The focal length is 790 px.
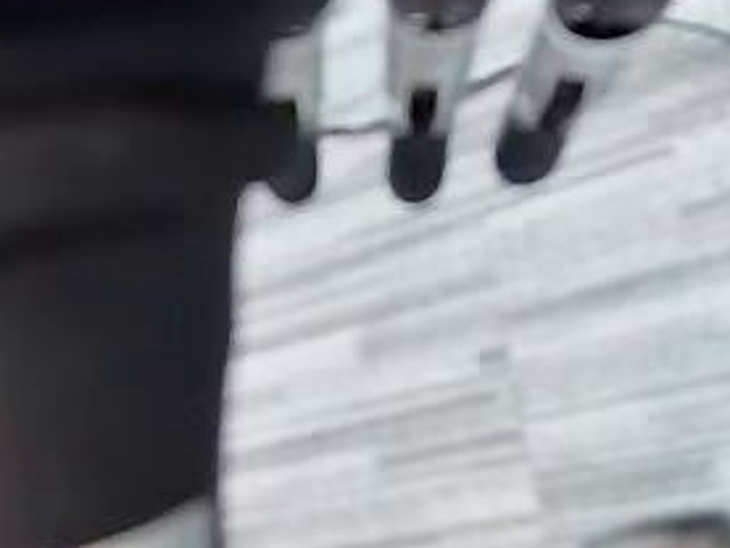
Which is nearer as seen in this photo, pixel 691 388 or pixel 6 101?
pixel 6 101

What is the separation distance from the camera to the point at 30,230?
0.046 meters

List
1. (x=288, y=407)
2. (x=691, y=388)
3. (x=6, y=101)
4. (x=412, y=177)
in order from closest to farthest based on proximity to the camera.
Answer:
(x=6, y=101), (x=412, y=177), (x=691, y=388), (x=288, y=407)

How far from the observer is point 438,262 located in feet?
2.340

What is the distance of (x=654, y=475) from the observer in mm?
591

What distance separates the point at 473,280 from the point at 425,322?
0.054 m

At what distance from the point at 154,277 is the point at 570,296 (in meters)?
0.635

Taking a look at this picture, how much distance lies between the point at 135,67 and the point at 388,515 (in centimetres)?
63.1

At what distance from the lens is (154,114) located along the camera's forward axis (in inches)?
1.95

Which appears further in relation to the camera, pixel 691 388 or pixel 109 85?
pixel 691 388

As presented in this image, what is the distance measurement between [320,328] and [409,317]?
0.281 ft

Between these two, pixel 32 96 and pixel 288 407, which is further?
pixel 288 407

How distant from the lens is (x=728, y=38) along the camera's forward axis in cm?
69.5

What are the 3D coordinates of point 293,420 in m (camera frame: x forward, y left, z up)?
(0.706, 0.065, -0.133)

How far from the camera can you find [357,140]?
786 mm

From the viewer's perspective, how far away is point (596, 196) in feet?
2.249

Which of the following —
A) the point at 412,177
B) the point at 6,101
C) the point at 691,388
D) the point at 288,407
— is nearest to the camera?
the point at 6,101

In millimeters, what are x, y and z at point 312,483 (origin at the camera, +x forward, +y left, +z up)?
(677, 47, -184)

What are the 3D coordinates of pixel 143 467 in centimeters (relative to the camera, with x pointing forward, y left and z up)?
(5.3, 1.6, -1.4)

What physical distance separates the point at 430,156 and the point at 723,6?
583mm

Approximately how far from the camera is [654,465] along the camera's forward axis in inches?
23.38

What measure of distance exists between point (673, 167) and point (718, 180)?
0.035 metres

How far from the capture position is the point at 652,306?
63.7 centimetres
